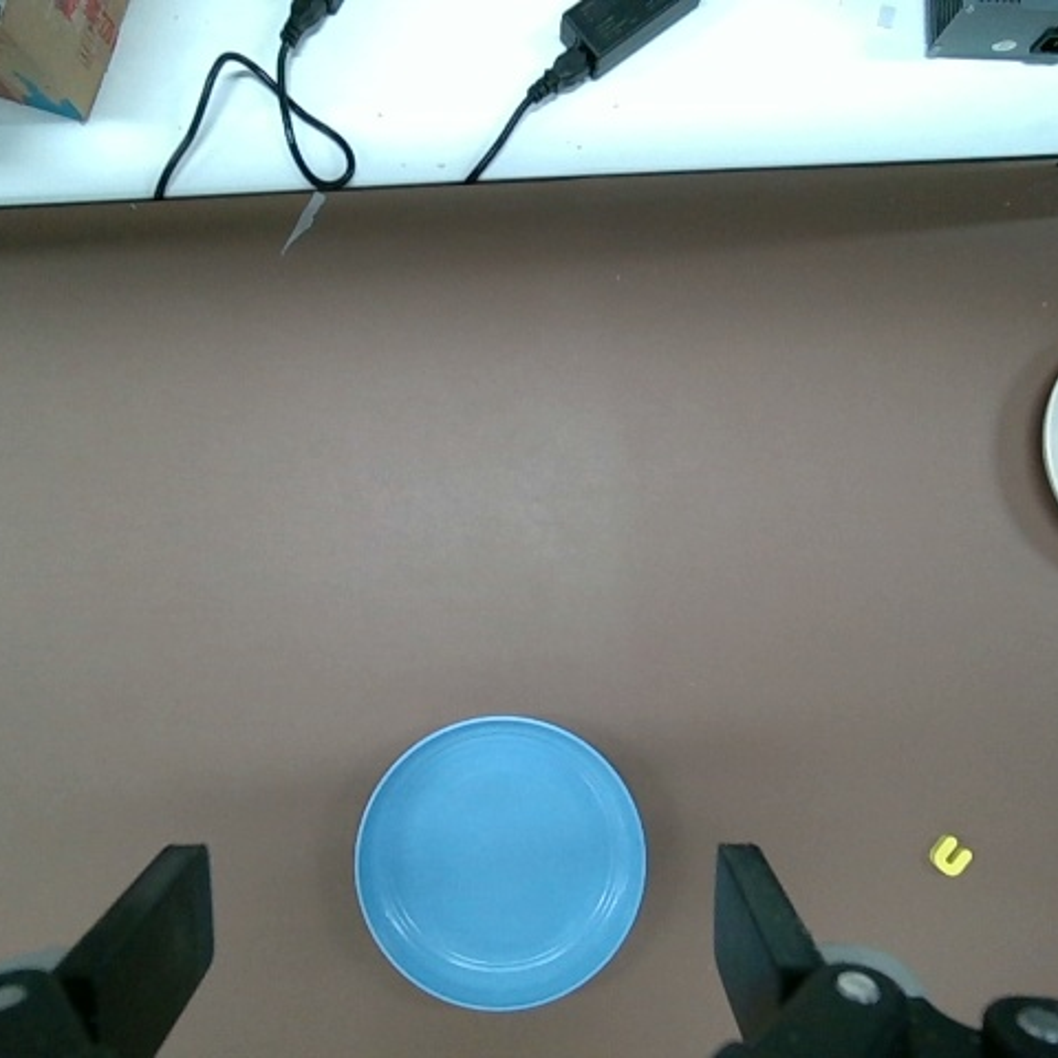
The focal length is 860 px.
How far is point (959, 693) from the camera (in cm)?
62.4
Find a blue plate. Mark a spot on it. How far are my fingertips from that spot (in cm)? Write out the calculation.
Where the fingertips would meet: at (466, 862), depth ≈ 16.4 cm
Blue plate: at (501, 838), depth ≈ 60.0 cm
Ahead = object depth - fingertip depth = 60.0 - 16.4 = 43.6 cm
Right of the fingertips ≈ -0.3 cm
Down from the fingertips ≈ 14.8 cm
Distance = √(ahead² + right² + down²) = √(43.6² + (-0.3)² + 14.8²) = 46.0 cm
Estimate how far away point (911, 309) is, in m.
0.641
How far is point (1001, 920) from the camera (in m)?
0.614
